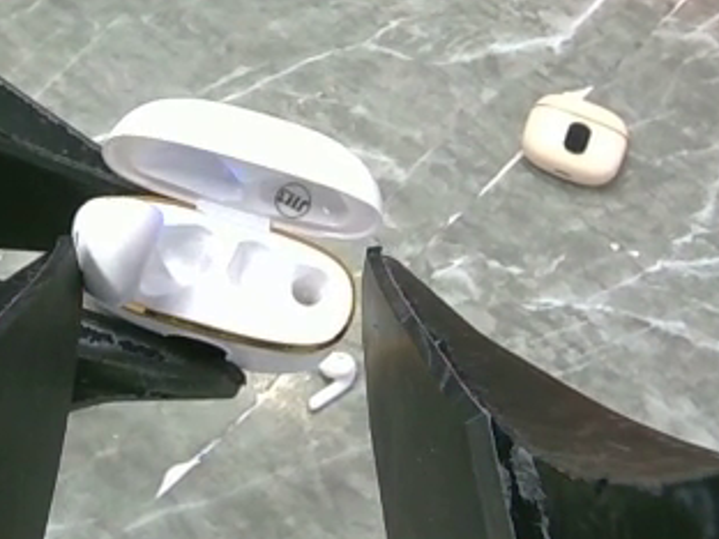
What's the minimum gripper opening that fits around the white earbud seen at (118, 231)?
roughly 1.4cm
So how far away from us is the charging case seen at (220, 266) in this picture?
roughly 16.7cm
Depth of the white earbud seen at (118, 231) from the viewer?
roughly 16.3cm
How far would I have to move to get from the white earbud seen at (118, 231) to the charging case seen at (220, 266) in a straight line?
roughly 2.0cm
